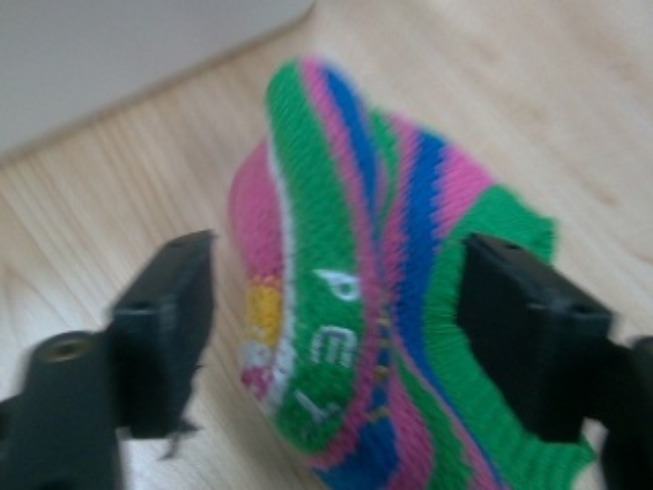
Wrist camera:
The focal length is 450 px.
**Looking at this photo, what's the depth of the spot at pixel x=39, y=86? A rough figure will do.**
In this image, the depth of the spot at pixel x=39, y=86 is roughly 0.16 metres.

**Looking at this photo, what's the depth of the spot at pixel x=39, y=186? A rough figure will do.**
In this image, the depth of the spot at pixel x=39, y=186 is roughly 0.16 metres.

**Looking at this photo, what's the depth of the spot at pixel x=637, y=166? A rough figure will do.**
In this image, the depth of the spot at pixel x=637, y=166 is roughly 0.22 metres.

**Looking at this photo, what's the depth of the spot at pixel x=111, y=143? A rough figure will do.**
In this image, the depth of the spot at pixel x=111, y=143 is roughly 0.17 metres.

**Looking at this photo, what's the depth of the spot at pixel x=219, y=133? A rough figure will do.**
In this image, the depth of the spot at pixel x=219, y=133 is roughly 0.18 metres.

